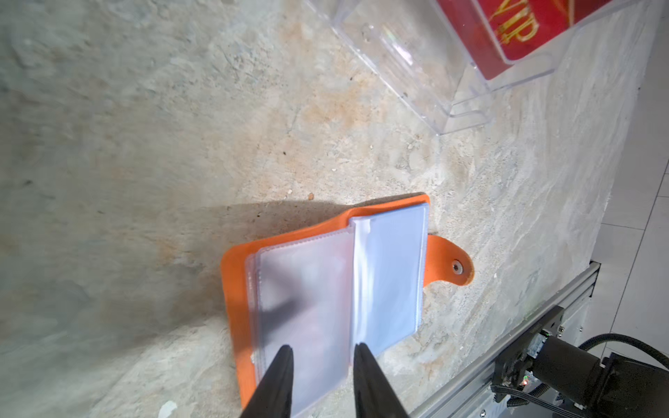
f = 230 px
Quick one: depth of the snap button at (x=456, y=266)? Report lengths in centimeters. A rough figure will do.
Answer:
I'd say 17 centimeters.
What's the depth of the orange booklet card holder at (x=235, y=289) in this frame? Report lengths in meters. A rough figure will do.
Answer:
I'd say 0.11 meters.
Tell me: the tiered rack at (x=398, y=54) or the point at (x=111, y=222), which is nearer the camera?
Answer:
the point at (x=111, y=222)
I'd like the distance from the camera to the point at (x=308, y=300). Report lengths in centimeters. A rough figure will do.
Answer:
I'd estimate 12 centimeters.
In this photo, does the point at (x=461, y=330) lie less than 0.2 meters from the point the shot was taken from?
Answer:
No
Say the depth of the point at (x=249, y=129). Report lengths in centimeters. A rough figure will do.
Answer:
10 centimeters.
